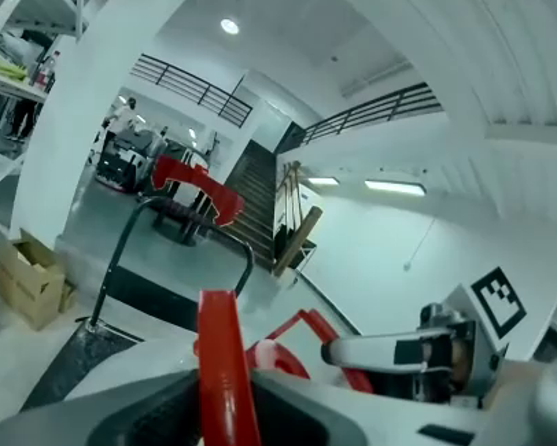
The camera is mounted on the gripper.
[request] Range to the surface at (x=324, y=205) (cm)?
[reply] 561.7 cm
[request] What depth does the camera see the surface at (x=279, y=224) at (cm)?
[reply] 441.9 cm
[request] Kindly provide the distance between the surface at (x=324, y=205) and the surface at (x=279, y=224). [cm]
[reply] 175.3 cm
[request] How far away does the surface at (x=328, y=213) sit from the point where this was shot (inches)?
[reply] 208.0 in
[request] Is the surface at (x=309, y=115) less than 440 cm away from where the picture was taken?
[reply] no
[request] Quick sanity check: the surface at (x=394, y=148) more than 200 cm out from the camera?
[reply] yes
